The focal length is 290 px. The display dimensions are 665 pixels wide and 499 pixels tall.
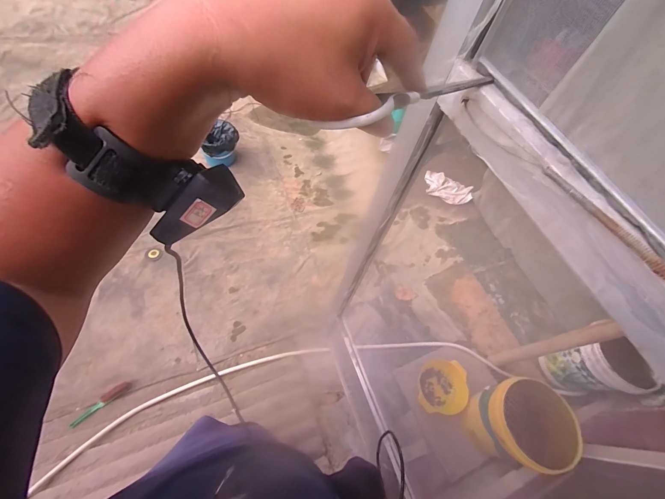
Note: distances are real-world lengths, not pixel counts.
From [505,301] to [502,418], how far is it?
77.4 cm

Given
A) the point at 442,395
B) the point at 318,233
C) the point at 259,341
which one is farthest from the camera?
the point at 318,233

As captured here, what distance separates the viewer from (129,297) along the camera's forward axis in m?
1.552

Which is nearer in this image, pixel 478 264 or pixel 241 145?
pixel 478 264

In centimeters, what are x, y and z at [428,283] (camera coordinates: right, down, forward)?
(56.7, 20.2, 169.5)

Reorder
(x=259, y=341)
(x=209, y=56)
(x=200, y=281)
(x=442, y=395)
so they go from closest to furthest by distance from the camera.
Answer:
(x=209, y=56)
(x=442, y=395)
(x=259, y=341)
(x=200, y=281)

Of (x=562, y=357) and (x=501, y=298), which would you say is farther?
(x=501, y=298)

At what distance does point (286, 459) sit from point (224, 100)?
0.711 metres

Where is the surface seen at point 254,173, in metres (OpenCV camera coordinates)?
(-0.568, -0.556, 2.090)

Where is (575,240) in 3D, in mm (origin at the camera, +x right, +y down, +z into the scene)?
(169, -6, 199)

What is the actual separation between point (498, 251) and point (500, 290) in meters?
0.259

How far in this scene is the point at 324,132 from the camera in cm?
229.0

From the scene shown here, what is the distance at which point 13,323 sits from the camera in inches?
6.77

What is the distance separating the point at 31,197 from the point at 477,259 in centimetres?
193.8

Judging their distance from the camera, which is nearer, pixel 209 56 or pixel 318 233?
pixel 209 56

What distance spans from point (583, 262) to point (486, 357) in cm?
151.8

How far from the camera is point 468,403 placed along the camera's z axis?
4.065 feet

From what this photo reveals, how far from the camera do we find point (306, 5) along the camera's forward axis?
5.37 inches

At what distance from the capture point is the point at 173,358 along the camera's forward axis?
1.425 m

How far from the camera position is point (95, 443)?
1173 millimetres

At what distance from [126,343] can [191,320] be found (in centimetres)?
34.9

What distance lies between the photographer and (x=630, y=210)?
0.595 feet

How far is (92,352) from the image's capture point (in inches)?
56.93
